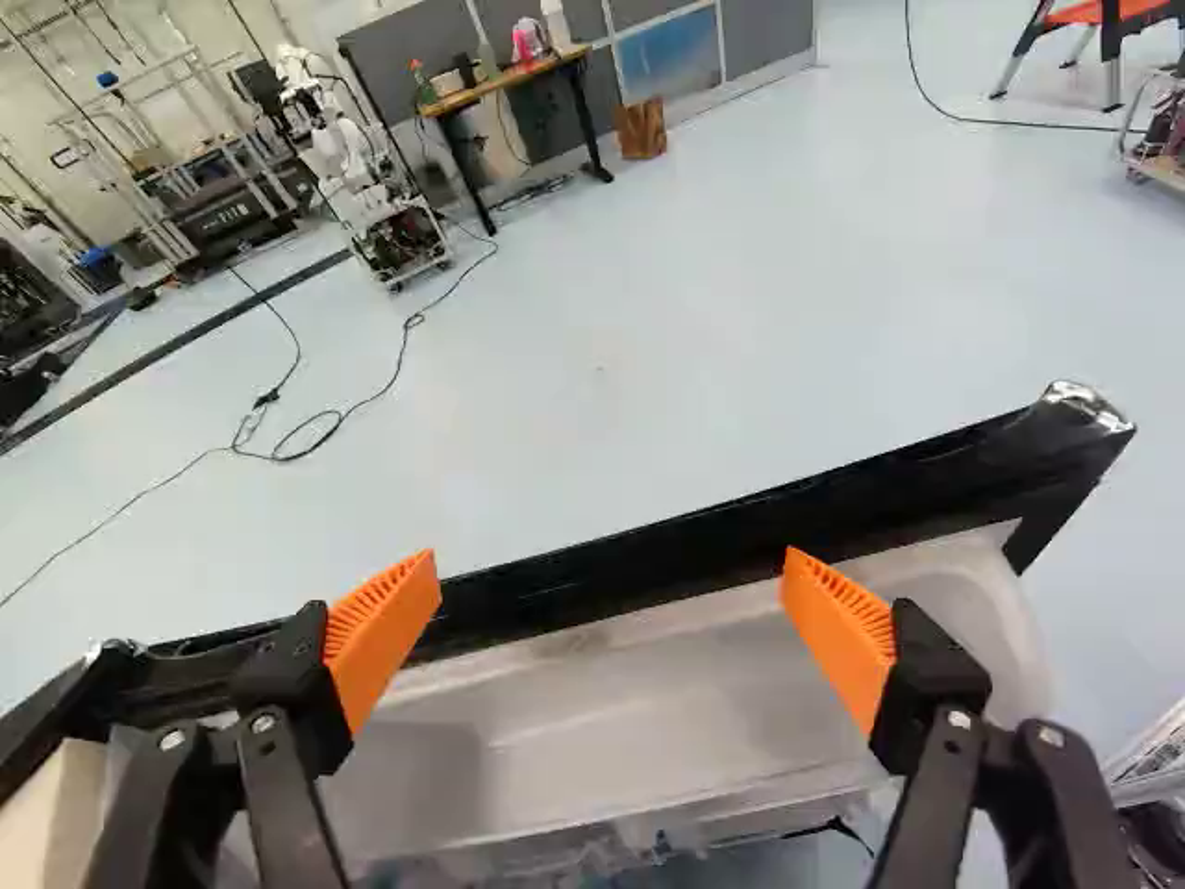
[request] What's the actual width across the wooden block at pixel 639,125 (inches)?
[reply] approx. 13 inches
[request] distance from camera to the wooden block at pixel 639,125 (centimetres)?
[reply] approx. 295 centimetres
